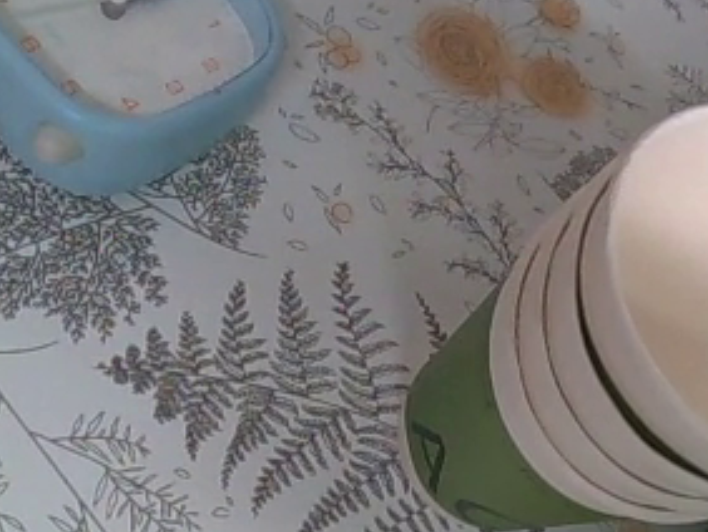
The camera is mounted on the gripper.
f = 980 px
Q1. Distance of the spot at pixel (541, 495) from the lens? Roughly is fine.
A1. The spot at pixel (541, 495) sits about 0.25 m away.

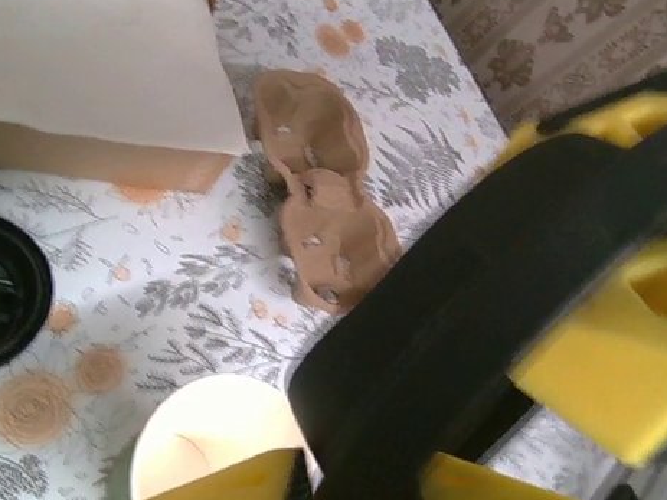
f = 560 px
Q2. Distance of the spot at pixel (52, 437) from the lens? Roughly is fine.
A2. The spot at pixel (52, 437) sits about 0.31 m away.

